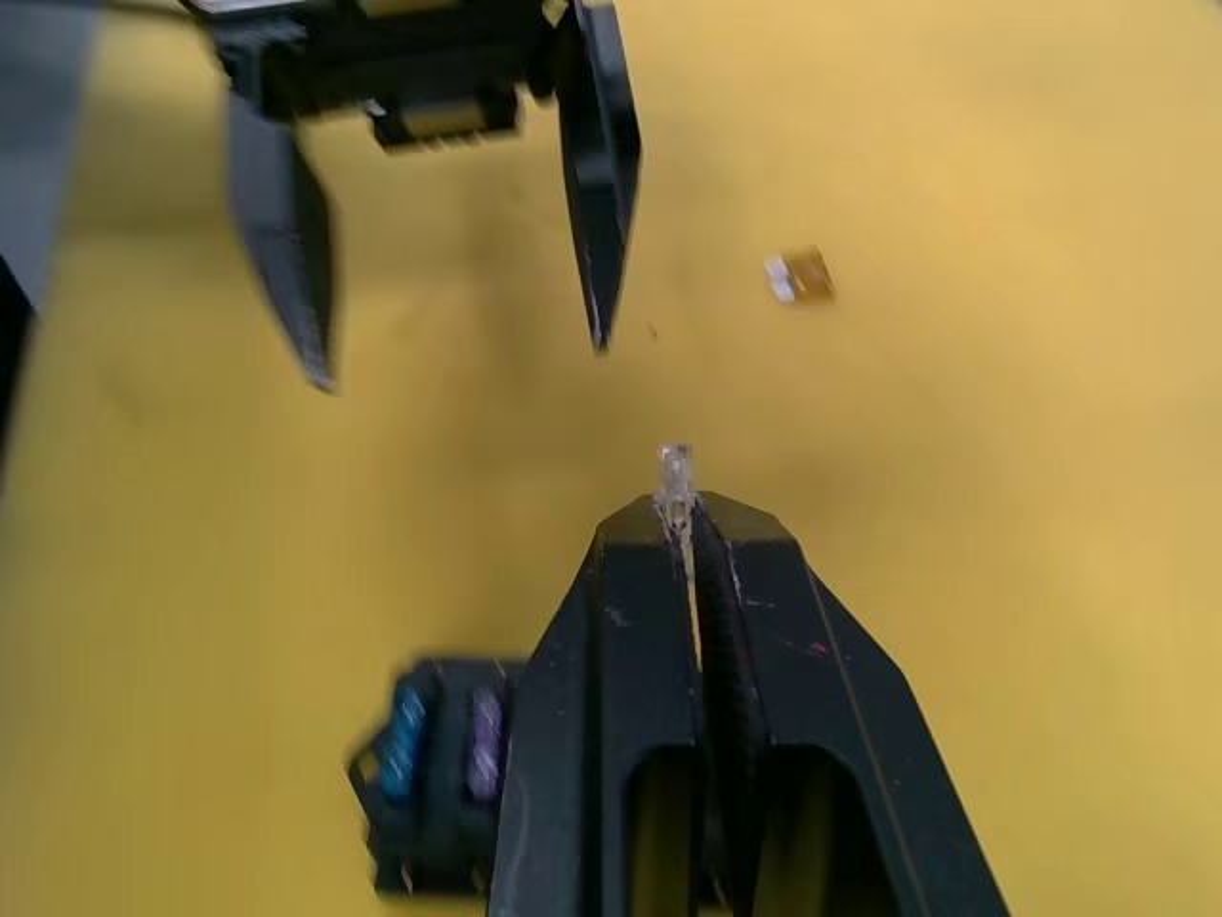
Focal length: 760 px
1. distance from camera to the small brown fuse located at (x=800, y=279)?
25.2 centimeters.
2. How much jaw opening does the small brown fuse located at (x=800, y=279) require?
2.1 centimeters.
